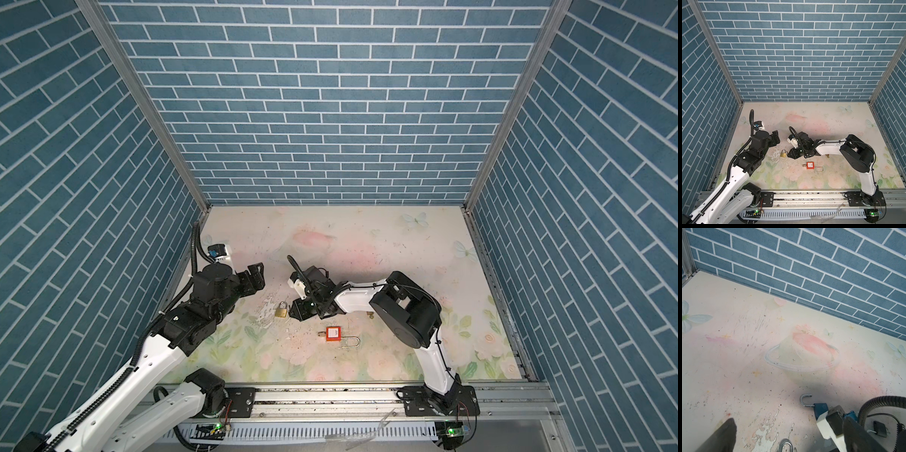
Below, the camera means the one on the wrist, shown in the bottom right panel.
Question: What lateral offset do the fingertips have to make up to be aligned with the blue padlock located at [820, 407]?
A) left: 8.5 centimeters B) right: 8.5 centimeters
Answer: B)

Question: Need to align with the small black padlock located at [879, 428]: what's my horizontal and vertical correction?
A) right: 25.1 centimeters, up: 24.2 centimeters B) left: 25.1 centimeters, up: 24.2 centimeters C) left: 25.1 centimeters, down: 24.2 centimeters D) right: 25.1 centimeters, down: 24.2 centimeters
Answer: D)

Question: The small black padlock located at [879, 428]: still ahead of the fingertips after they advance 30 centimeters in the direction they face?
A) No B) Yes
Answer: A)

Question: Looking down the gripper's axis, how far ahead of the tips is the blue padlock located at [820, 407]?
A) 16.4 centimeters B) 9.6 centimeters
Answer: A)

